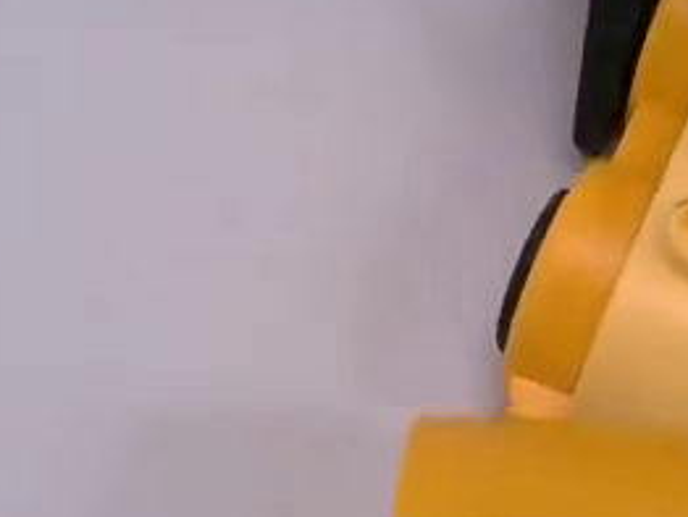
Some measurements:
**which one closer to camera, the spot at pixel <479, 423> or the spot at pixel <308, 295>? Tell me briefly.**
I'd say the spot at pixel <479, 423>.

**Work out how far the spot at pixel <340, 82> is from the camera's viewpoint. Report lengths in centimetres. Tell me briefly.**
About 19.1 cm.

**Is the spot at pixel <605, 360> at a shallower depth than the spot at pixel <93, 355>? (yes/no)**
yes

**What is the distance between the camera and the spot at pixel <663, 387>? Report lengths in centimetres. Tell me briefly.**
Somewhere near 12.1 cm.

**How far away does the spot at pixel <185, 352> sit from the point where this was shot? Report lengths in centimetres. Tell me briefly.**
The spot at pixel <185, 352> sits about 17.1 cm away.

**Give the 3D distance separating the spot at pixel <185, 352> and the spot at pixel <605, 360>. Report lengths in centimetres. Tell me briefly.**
7.4 cm

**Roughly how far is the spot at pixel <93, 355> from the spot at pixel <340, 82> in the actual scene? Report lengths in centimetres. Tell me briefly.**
6.4 cm

